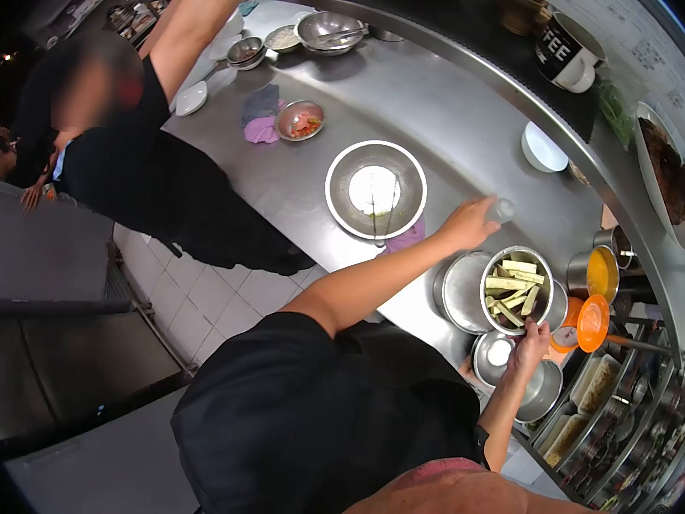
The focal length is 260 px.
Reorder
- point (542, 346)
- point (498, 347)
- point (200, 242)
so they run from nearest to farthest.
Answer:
point (542, 346)
point (498, 347)
point (200, 242)

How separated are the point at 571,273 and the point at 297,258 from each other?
1155 mm

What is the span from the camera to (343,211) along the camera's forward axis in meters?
0.64

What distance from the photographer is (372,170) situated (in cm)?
66.7

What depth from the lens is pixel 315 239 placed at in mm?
718

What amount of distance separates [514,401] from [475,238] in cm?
32.1

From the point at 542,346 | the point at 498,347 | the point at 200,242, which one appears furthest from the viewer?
the point at 200,242

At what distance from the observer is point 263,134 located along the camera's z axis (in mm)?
748

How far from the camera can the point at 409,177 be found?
0.63m

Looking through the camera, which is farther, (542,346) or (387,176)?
(387,176)

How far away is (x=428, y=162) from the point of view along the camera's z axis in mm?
705

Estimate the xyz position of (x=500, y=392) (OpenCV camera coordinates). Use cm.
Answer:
(30.2, 26.1, 39.1)

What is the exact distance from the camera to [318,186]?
2.415 feet

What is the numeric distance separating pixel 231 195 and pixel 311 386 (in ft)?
2.07

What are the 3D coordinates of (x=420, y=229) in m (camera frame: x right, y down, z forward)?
(0.205, -0.073, 0.675)

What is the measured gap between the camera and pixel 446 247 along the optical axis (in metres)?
0.42

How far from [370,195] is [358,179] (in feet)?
0.18

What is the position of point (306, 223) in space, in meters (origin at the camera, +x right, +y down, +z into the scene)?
(-0.102, -0.093, 0.727)

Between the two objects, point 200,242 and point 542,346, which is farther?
point 200,242

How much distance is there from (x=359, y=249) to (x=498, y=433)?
1.837ft

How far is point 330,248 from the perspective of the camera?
71.2 cm

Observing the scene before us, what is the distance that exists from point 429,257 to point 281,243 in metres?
0.70
